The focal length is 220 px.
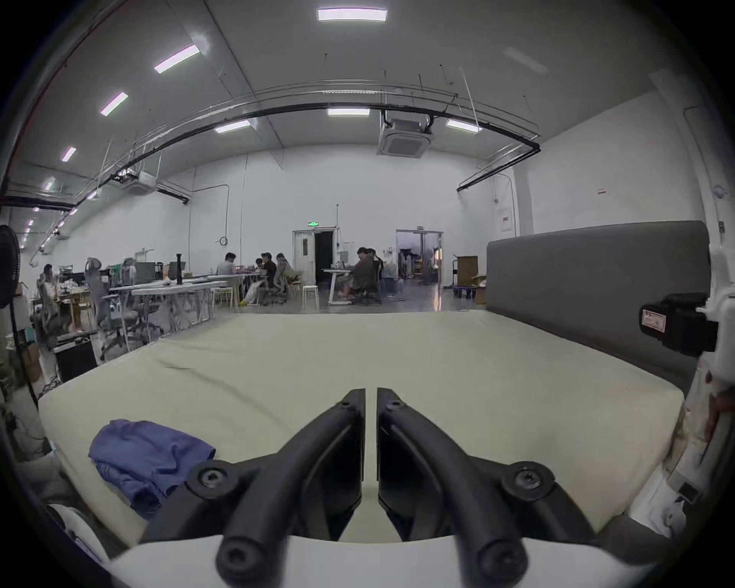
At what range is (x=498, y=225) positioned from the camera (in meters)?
7.321

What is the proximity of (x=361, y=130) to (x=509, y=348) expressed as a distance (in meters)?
7.519

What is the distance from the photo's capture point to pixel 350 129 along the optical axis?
5.678 meters

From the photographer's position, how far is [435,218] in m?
7.207

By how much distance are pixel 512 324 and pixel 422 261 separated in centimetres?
684.5

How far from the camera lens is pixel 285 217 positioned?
22.177 ft

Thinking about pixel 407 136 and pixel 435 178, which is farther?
pixel 435 178

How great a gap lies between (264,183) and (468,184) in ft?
23.272

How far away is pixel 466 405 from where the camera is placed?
42.7 cm

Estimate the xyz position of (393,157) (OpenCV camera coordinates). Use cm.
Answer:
(90.8, -491.0, 678.9)

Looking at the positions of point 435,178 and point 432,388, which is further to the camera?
point 435,178

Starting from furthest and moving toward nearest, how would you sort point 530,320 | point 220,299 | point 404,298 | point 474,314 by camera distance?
1. point 404,298
2. point 220,299
3. point 474,314
4. point 530,320

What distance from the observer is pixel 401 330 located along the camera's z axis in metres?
1.059

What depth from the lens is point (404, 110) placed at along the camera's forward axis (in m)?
2.957

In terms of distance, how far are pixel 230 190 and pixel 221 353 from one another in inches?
326.11

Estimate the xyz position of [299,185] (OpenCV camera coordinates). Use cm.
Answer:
(-233.2, -373.4, 665.9)

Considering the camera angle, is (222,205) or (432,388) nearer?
(432,388)

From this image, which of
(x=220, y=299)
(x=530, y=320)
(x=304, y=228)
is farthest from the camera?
(x=304, y=228)

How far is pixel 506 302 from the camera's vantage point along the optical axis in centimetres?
123.0

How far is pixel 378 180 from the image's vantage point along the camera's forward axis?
22.539 ft

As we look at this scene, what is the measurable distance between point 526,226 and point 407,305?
18.722 feet

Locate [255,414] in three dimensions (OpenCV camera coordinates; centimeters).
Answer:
(-24.6, 26.2, 39.1)

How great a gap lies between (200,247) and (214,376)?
28.041 feet
